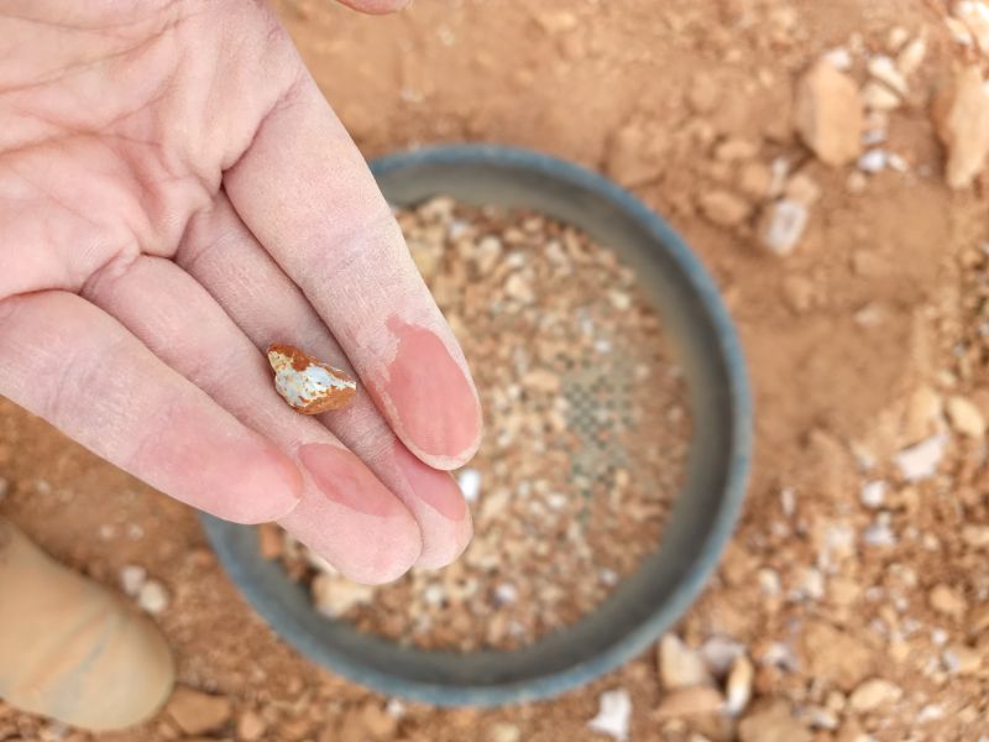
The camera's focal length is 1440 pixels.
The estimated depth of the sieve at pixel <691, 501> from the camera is 35.7 in.
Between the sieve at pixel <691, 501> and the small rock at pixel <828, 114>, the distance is 10.6 in.
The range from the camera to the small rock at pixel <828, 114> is 37.1 in.
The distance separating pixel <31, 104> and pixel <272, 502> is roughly 9.3 in.
